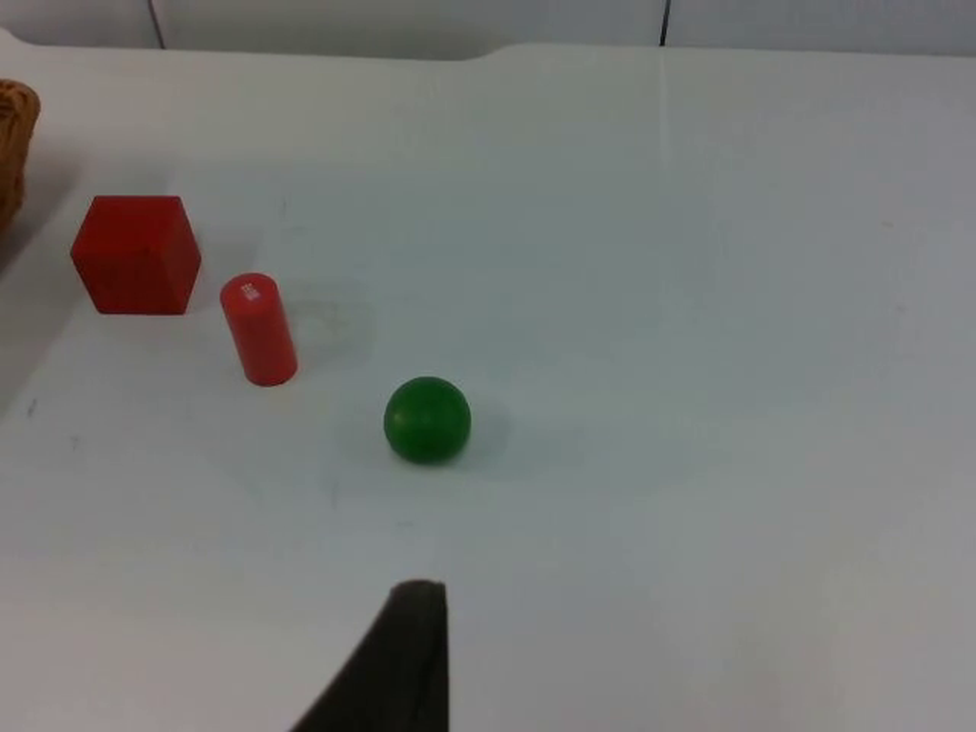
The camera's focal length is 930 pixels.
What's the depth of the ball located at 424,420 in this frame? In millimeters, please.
The ball located at 424,420 sits about 456 millimeters away.

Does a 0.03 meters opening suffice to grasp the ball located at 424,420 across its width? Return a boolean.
False

